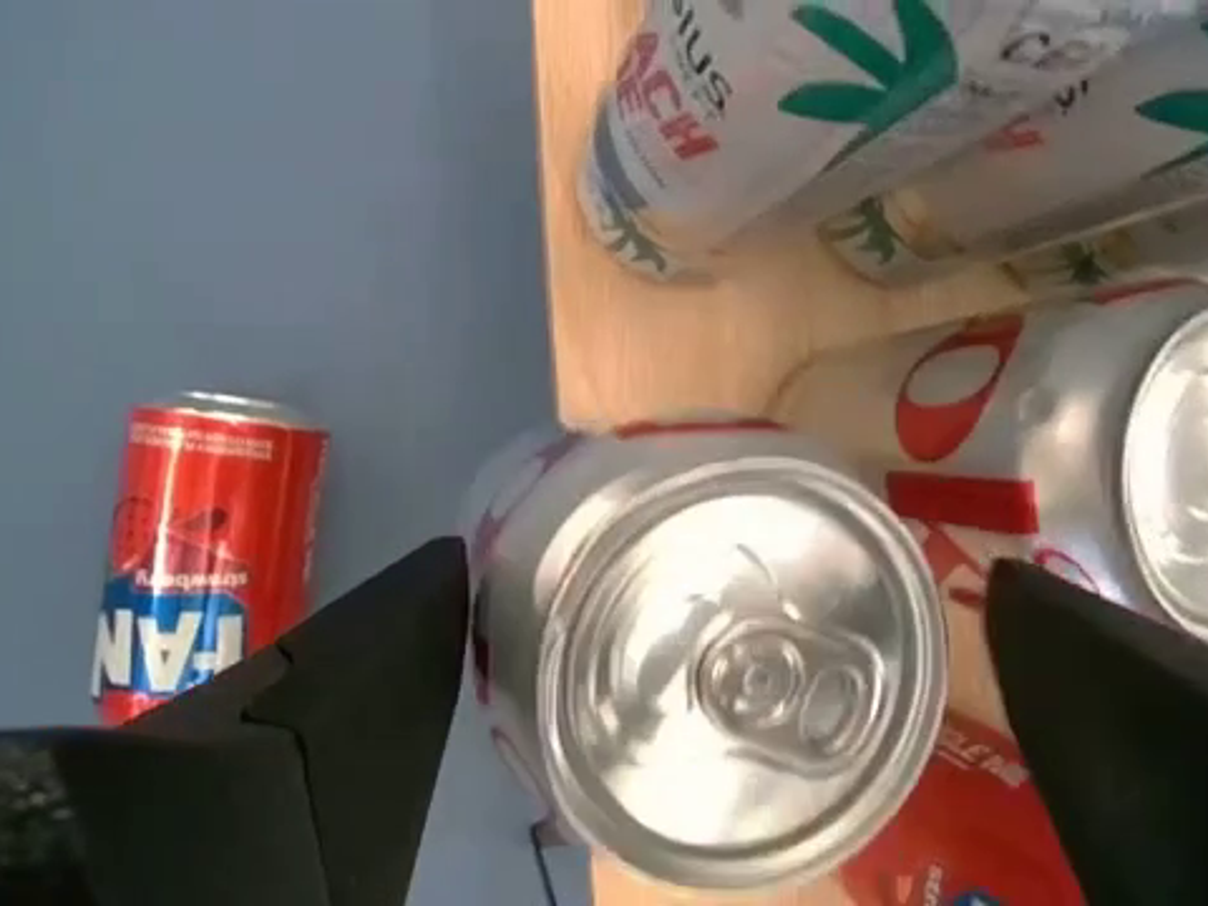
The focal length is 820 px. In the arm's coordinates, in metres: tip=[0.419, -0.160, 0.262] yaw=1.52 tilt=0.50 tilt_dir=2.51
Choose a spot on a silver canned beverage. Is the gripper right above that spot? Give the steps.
Silver canned beverage: at (718, 668)
Spot straight below the gripper: (744, 596)
Error right in the image ≈ -0.010 m
Error up in the image ≈ -0.006 m
Image right, in the arm's axes = (cos(yaw), sin(yaw)) = (cos(1.52), sin(1.52)) = (0.051, 0.999)
Image up, in the arm's axes = (-sin(yaw), cos(yaw)) = (-0.999, 0.051)
Move = error right × image right + error up × image up = -0.010 × (0.051, 0.999) + (-0.006) × (-0.999, 0.051) = (0.005, -0.010) m
Target = tip + move = (0.419, -0.160) + (0.005, -0.010) = (0.424, -0.170) m
Distance to move = √(0.005² + (-0.010)²) = 0.011 m
Lined up (within 0.02 m)? 0.011 < 0.02, so yes
